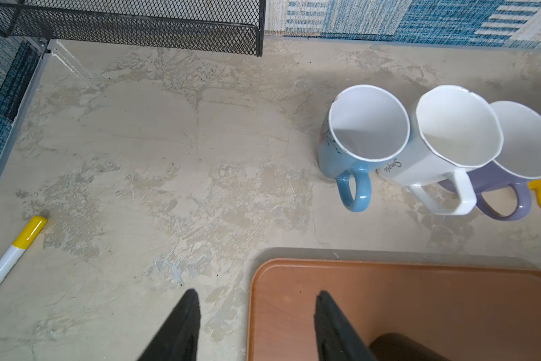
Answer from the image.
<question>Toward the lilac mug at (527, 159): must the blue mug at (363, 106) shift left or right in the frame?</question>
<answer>Right</answer>
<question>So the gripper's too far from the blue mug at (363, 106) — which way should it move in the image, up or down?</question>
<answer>Up</answer>
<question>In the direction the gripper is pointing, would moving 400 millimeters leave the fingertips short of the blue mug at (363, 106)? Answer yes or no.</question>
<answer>No</answer>
